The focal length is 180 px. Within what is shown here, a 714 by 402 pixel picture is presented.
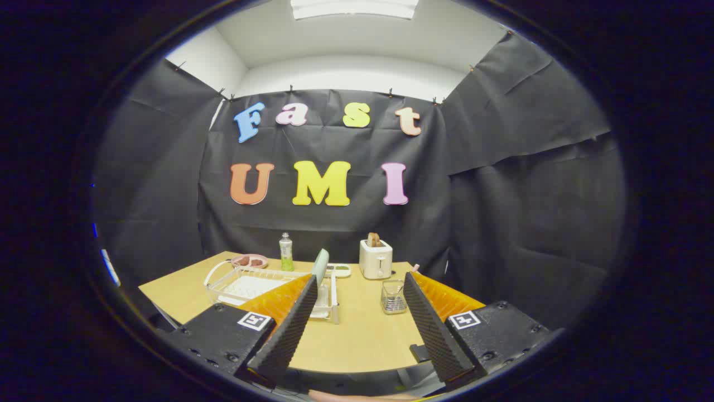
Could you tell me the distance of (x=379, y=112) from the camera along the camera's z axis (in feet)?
3.674

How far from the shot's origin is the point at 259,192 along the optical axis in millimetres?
980

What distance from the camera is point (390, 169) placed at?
1.107m

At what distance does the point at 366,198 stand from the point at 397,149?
429 mm

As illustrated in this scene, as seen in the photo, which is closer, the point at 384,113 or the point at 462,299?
the point at 462,299

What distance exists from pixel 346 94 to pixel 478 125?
37.06 inches

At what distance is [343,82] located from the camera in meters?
1.080

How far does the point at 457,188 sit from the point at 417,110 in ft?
2.442

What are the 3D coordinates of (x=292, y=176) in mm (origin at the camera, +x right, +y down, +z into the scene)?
(-428, -202, 1028)

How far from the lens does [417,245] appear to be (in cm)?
110.6

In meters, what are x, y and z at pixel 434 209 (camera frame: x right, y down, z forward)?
(0.475, 0.030, 1.111)

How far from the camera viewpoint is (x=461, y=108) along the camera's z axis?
2.852 ft

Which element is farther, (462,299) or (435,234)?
(435,234)

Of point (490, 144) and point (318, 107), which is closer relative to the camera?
point (490, 144)

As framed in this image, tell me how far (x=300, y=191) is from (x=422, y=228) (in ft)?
2.645

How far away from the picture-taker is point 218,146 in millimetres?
886

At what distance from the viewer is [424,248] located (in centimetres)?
110.3

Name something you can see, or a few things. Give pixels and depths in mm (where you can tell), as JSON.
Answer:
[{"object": "white toaster", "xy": [375, 259], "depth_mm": 725}, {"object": "pink dish", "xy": [250, 261], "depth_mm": 748}, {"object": "green dish-soap bottle", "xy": [286, 252], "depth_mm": 765}, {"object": "wooden table", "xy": [362, 335], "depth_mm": 322}, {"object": "small clear mesh basket", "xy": [393, 297]}, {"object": "pale green plate", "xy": [321, 265]}]
